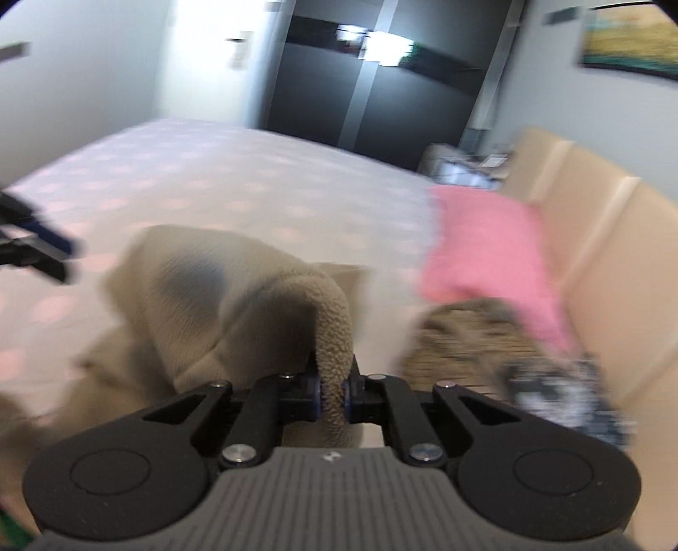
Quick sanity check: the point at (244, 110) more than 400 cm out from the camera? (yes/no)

No

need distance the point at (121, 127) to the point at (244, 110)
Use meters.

~1.055 m

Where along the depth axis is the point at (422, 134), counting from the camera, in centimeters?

~224.3 cm

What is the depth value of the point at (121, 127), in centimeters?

~189.0 cm

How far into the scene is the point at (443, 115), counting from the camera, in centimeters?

~212.4 cm

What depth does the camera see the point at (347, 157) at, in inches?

~56.6 in

